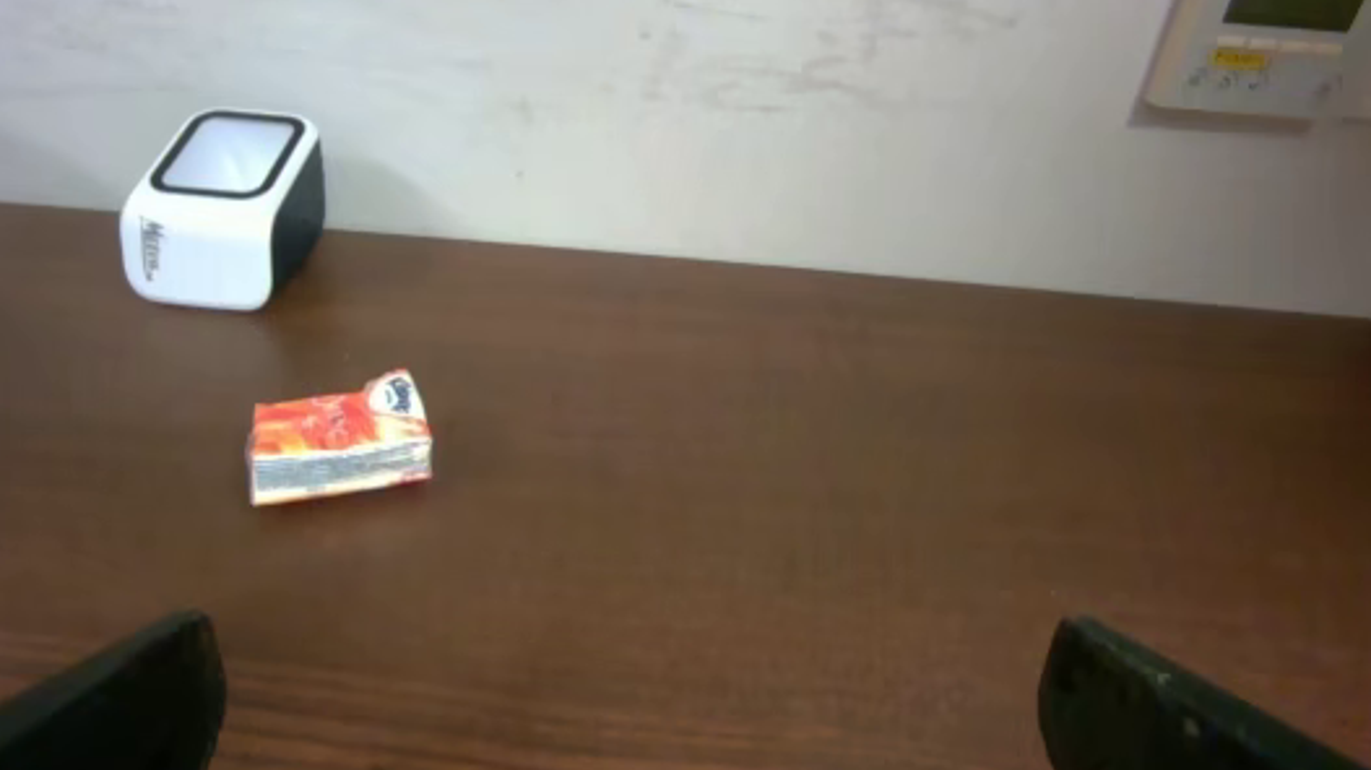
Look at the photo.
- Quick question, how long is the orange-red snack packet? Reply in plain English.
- My estimate is 72 millimeters.
